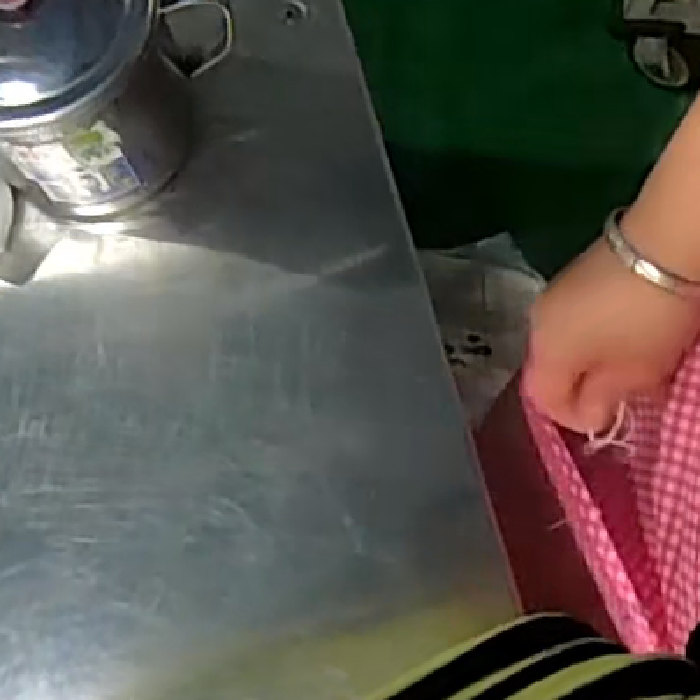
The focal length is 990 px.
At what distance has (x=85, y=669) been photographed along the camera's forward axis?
0.406 m

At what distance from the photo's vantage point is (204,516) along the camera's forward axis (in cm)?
42.2

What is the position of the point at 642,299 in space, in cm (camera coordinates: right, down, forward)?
(11.5, -2.0, 39.1)

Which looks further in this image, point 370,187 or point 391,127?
point 391,127

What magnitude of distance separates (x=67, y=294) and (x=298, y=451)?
125 millimetres

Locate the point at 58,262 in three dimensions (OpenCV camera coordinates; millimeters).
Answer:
(-131, -39, 444)

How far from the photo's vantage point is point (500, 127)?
1313mm

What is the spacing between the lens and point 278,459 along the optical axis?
42.6cm

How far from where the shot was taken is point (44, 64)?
0.391 meters

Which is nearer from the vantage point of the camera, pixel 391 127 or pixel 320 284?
pixel 320 284

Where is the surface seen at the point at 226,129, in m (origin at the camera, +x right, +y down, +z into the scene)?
(-0.058, -0.104, 0.460)

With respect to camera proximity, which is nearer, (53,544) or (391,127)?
(53,544)

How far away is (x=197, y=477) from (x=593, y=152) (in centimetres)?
101.2

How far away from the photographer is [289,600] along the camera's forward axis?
1.355ft

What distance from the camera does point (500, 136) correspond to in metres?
1.311

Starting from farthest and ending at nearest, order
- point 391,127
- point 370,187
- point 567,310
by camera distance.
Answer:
point 391,127, point 370,187, point 567,310

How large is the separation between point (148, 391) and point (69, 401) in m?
0.035

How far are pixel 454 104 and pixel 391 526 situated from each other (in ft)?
3.281

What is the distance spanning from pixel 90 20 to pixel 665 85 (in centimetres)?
103.9

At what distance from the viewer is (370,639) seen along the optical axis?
0.408m

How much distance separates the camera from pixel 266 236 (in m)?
0.447

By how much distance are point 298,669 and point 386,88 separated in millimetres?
1034

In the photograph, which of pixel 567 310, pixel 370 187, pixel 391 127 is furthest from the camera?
pixel 391 127
